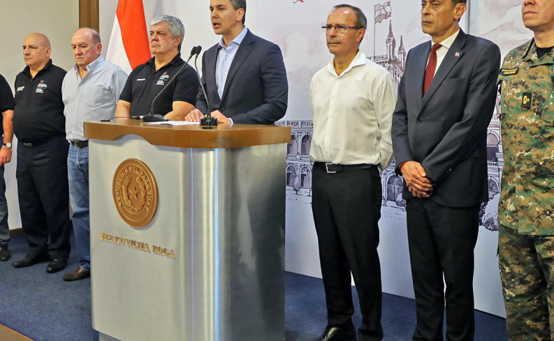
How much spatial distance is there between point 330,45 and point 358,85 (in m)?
0.22

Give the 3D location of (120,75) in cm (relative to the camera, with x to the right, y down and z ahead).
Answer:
(-104, -63, 432)

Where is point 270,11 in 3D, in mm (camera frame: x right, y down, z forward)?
(-43, -1116, 4459)

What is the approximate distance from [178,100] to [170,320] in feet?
4.75

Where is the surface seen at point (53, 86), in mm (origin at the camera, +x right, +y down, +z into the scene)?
(-1547, -581, 4515)

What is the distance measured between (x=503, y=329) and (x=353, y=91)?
1558 millimetres

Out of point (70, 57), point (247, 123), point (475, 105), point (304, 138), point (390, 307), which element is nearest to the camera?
point (475, 105)

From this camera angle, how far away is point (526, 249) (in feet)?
6.72

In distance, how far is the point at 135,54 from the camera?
5.12m

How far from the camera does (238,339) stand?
261cm

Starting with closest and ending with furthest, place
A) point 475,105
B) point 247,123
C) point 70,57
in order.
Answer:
point 475,105 < point 247,123 < point 70,57

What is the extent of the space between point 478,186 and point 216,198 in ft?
3.38

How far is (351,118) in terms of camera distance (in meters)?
2.71

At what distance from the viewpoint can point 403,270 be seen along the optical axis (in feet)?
12.5

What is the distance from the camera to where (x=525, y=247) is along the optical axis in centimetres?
204

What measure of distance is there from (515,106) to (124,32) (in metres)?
3.84

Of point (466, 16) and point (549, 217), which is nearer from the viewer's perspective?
point (549, 217)

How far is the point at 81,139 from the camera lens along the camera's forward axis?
415cm

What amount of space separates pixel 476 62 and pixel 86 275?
299 centimetres

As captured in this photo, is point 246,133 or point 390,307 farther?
point 390,307

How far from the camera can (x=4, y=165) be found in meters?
5.63

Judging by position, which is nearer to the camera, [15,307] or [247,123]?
[247,123]

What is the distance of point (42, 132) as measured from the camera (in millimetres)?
4463
